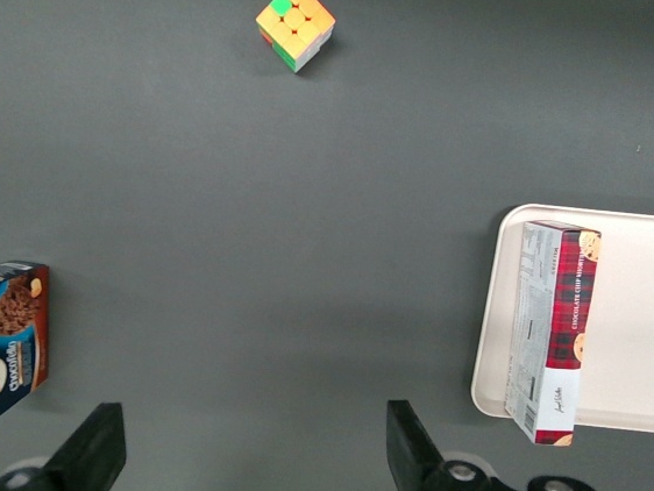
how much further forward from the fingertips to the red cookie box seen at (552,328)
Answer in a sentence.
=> The gripper's remaining advance to be level with the red cookie box seen at (552,328) is 292 millimeters.
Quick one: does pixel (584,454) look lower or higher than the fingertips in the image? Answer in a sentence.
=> In the image, pixel (584,454) appears lower than the fingertips.
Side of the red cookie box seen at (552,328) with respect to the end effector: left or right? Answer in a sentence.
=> With the gripper as reference, the red cookie box seen at (552,328) sits to the right.
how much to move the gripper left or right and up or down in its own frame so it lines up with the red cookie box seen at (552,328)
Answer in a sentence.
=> Aligning the claw with the red cookie box seen at (552,328) in the gripper's frame takes 291 millimeters right and 70 millimeters down.
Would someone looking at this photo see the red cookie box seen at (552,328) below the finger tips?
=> No.
